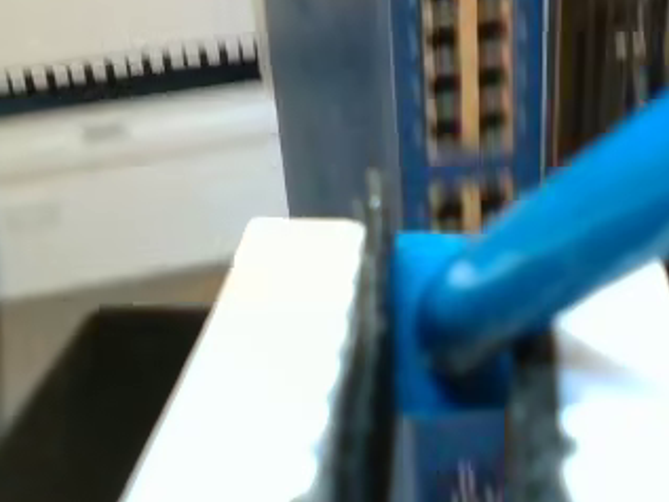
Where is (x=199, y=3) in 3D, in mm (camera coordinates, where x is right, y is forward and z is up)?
(-280, 2768, 521)

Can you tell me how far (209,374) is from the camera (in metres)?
0.086

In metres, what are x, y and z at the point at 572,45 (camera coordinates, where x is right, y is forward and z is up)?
(0.065, 0.346, 0.056)

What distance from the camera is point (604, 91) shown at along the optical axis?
13.95 inches

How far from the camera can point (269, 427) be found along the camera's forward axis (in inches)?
3.13

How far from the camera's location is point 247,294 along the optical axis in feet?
0.318

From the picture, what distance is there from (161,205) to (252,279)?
3801 mm

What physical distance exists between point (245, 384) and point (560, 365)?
0.068 ft

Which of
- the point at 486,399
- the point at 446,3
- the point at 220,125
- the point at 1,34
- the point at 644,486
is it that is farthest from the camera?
the point at 220,125

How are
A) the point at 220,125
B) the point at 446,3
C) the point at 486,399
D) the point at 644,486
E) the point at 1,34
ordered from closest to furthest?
the point at 644,486, the point at 486,399, the point at 446,3, the point at 1,34, the point at 220,125

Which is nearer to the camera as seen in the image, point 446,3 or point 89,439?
point 89,439

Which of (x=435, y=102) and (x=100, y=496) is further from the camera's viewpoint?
(x=435, y=102)

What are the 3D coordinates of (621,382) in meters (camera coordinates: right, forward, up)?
(0.019, 0.083, -0.009)

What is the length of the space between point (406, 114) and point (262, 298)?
0.262 m

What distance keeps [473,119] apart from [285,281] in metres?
0.265

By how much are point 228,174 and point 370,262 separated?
3783 millimetres

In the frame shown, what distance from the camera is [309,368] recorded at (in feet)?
0.283

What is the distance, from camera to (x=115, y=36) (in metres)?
2.757

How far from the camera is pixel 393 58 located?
1.125 ft

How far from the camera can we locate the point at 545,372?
0.278 feet

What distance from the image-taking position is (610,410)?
0.080m

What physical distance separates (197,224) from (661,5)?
358.5 cm
